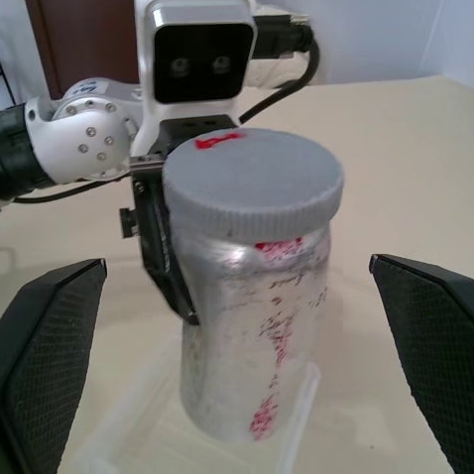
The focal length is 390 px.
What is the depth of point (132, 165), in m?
0.17
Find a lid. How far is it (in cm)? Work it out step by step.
Pixel: (246, 185)
Edges: (165, 185), (342, 185)
Apparent size = 342 - 165 = 177 px
Actual size: about 5.0 cm
Distance = focal length * actual size / apparent size = 390 * 5.0 / 177 = 11.0 cm
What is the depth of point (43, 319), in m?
0.07
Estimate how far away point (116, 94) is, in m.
0.25
